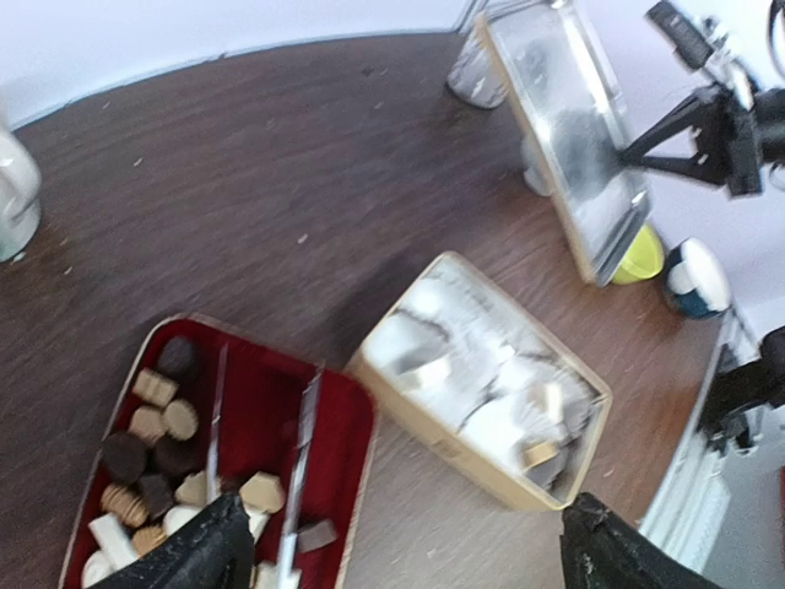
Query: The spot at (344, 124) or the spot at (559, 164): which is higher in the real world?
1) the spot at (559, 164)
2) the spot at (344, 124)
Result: 1) the spot at (559, 164)
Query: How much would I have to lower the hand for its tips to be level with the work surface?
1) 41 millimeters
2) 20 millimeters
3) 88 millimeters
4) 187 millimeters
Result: 4) 187 millimeters
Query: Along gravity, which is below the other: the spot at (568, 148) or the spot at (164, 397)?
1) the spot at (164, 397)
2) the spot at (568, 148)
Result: 1) the spot at (164, 397)
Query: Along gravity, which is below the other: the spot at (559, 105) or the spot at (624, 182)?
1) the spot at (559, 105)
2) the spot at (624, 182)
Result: 2) the spot at (624, 182)
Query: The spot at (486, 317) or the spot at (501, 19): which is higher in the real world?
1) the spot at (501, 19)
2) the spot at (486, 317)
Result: 1) the spot at (501, 19)
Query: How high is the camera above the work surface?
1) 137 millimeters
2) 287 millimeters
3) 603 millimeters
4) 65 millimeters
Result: 2) 287 millimeters
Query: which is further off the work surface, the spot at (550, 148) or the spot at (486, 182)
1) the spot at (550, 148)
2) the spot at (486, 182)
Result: 1) the spot at (550, 148)
